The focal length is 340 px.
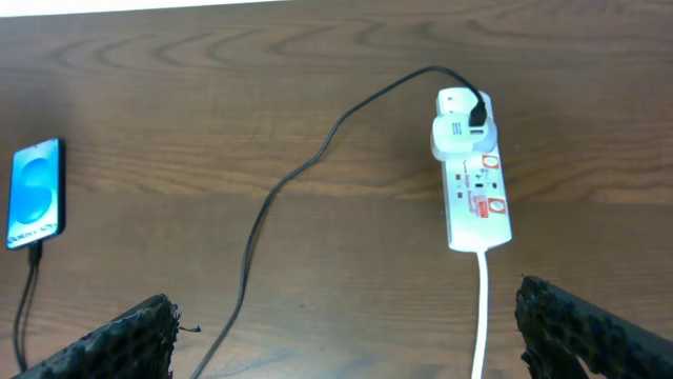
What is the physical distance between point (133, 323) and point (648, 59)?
62.6 cm

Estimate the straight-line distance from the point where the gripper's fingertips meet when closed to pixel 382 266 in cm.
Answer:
30.6

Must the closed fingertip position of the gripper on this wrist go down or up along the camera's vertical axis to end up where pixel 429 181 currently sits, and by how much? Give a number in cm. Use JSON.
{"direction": "up", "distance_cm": 4.3}

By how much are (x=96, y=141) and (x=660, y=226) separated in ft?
2.410

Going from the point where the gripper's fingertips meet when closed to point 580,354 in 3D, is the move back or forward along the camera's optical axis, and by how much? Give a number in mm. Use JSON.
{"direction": "back", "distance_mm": 23}

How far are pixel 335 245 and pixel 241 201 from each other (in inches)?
5.40

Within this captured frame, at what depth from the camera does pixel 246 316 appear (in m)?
0.387

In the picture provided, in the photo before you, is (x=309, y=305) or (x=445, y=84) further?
(x=445, y=84)

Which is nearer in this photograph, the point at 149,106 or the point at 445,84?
the point at 445,84

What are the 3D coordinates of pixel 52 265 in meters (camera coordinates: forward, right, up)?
(0.439, -0.366, -0.101)

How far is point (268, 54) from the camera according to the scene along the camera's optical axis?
20.85 inches

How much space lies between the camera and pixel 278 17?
1.827ft

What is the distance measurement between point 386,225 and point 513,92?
253 millimetres

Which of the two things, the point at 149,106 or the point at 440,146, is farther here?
the point at 149,106

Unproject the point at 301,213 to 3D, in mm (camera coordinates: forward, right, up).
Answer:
(426, -40, -31)

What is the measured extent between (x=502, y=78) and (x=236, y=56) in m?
0.395

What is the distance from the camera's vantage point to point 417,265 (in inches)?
15.19

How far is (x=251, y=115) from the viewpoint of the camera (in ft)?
1.609

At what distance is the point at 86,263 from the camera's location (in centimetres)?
43.5

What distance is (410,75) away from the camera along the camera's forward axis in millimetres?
482

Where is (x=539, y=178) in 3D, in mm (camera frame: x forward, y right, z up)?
(406, 247, 11)

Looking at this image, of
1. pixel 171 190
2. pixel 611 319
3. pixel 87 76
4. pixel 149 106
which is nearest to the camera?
pixel 611 319

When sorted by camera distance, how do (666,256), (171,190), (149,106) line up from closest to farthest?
(666,256)
(171,190)
(149,106)

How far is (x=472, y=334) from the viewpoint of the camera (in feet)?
1.159

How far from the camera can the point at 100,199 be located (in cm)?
46.8

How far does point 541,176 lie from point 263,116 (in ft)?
1.210

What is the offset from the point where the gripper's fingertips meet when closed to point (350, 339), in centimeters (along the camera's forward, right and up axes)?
(27.1, 1.9, -12.8)
